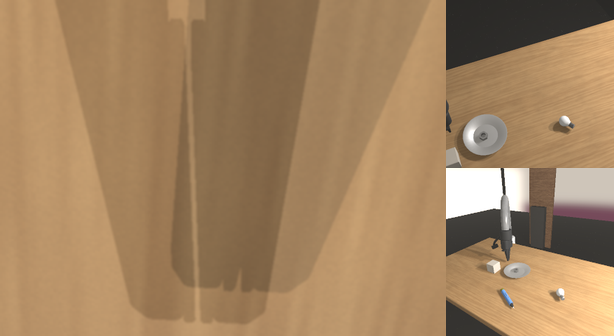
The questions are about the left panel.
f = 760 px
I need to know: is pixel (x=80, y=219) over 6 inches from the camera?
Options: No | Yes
No
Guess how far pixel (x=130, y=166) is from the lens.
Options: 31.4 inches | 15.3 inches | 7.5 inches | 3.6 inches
3.6 inches
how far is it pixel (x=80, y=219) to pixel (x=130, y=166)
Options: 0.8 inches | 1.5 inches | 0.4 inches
0.4 inches
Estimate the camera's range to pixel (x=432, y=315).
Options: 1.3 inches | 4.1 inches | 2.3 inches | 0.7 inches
4.1 inches
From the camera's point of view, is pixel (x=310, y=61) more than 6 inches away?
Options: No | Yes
No
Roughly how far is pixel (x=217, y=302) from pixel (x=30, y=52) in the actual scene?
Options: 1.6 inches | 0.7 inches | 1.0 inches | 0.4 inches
1.6 inches
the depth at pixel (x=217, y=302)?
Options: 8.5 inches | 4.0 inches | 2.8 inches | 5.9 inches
4.0 inches
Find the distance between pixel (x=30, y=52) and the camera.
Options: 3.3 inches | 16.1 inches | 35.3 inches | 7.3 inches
3.3 inches
